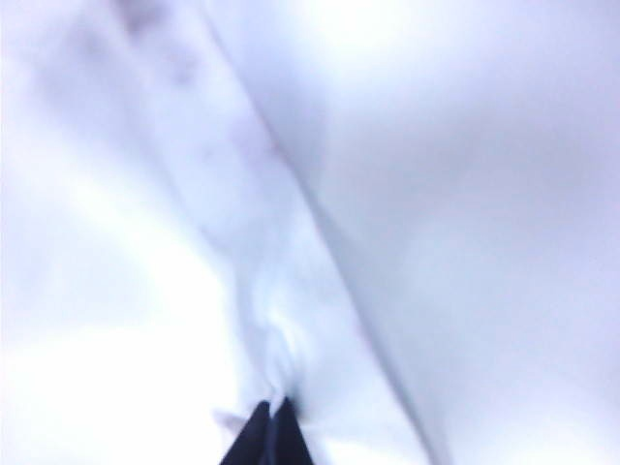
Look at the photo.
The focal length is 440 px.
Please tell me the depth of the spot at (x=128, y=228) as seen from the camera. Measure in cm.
12.0 centimetres.
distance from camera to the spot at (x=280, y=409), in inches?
3.7 inches.
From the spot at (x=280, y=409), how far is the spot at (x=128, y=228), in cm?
6.4 centimetres.
